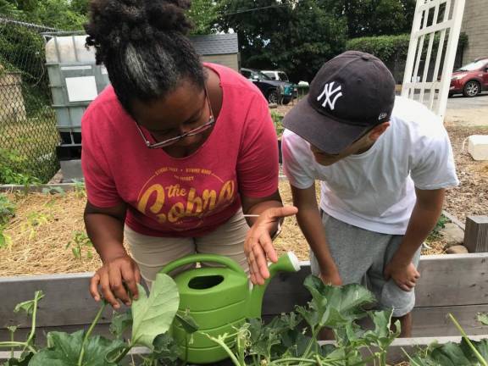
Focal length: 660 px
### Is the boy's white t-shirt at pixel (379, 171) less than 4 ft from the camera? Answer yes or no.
no

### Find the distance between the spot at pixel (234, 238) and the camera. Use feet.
~6.4 ft

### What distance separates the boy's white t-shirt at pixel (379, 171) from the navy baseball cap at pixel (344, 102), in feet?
~1.0 ft

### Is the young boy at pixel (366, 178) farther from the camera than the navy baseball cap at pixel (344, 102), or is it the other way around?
the young boy

